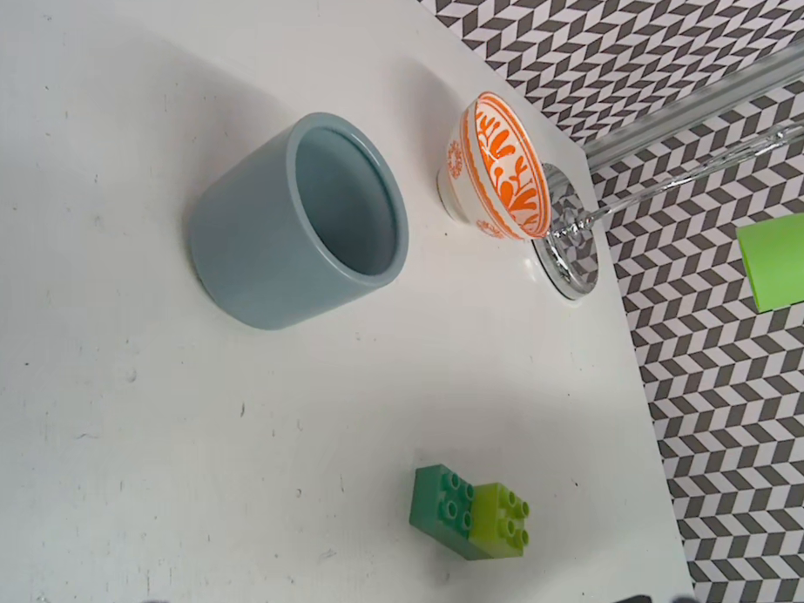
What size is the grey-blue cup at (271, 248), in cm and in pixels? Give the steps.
Real size ~ 10.3 cm
Edge pixels: (207, 292), (390, 170)
Size in pixels = sqrt((390 - 207)**2 + (292 - 170)**2) = 220 px
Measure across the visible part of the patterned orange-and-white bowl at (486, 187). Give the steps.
Real size ~ 11.6 cm
Edge pixels: (481, 94), (497, 237)
Size in pixels = sqrt((497 - 481)**2 + (237 - 94)**2) = 144 px
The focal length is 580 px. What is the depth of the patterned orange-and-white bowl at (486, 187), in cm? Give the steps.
Depth = focal length * real size / size in pixels = 580 * 11.6 / 144 = 46.7 cm
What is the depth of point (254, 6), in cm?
37.5
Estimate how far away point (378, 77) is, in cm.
47.5
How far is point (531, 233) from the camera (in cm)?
47.1
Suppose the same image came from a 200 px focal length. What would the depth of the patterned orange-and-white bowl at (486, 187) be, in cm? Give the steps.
Depth = focal length * real size / size in pixels = 200 * 11.6 / 144 = 16.1 cm
